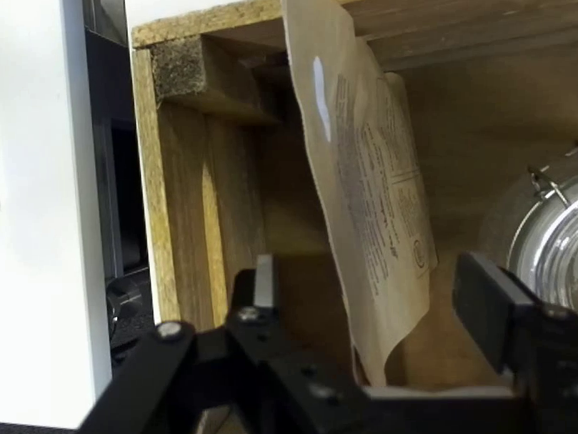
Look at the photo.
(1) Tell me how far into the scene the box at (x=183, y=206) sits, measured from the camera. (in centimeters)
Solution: It's roughly 21.8 centimeters from the lens.
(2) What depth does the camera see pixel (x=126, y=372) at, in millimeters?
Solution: Roughly 99 millimeters.
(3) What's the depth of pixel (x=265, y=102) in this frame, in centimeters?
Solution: Estimated at 27.6 centimeters.
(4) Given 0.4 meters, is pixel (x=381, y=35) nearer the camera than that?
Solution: yep
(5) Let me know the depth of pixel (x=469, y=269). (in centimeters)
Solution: 15.3 centimeters from the camera.
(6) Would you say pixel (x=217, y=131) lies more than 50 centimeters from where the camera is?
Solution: nope
